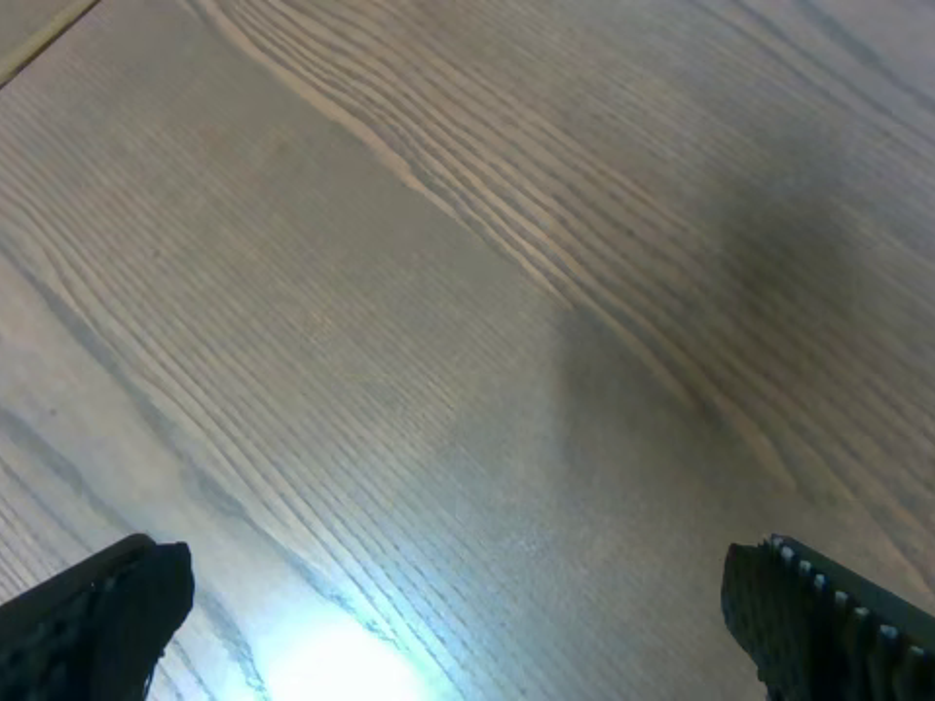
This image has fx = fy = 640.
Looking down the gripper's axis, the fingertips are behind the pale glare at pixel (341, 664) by 0.13 m.
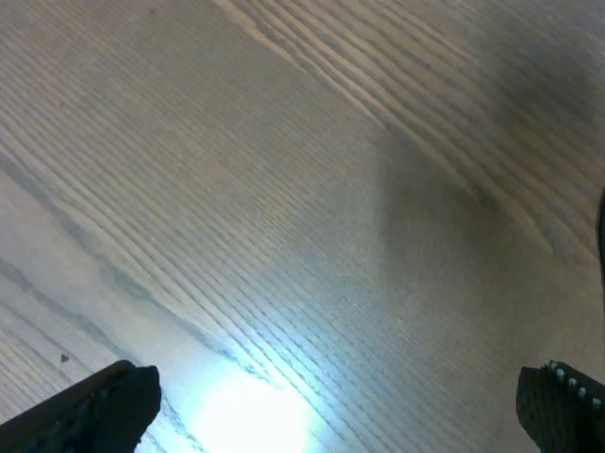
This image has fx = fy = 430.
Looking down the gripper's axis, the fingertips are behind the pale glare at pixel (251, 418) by 0.13 m.
